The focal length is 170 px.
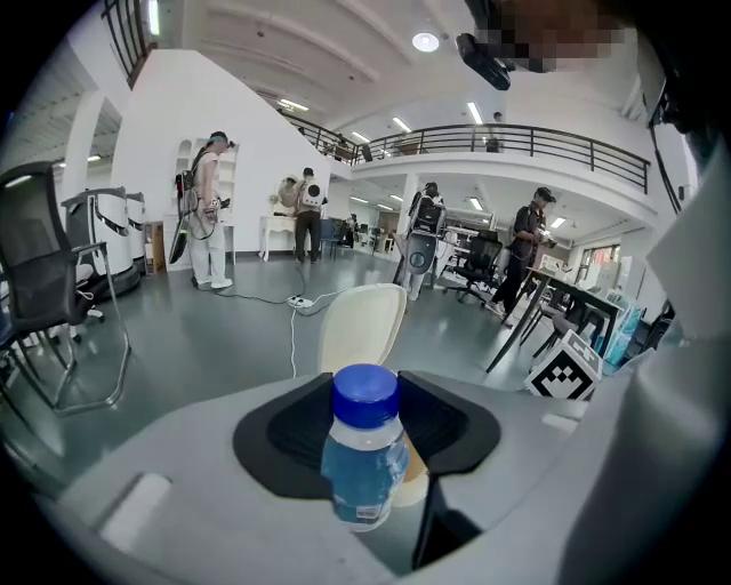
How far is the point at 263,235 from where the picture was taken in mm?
2848

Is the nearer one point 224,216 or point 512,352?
point 512,352

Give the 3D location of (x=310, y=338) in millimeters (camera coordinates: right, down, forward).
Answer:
(-349, 316, 1076)

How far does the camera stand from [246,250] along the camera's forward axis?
2698mm

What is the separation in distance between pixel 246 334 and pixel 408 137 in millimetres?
5962

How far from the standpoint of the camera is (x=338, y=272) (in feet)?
8.90

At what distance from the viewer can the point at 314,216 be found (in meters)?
2.78

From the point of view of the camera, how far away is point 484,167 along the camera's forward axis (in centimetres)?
262.4

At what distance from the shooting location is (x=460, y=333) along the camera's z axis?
1450 millimetres

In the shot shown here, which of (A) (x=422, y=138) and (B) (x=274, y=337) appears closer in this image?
(B) (x=274, y=337)

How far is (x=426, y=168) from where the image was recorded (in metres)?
3.49

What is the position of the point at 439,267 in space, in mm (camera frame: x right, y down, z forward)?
(1009, -300, 2199)

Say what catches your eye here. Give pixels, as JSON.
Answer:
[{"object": "bottle", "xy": [363, 457]}, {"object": "bin lid", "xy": [359, 325]}]

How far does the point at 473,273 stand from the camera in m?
2.28

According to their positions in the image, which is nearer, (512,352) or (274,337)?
(274,337)

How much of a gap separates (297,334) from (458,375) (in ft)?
3.52

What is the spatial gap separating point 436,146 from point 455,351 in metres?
4.76

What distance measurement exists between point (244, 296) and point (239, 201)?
194.2cm
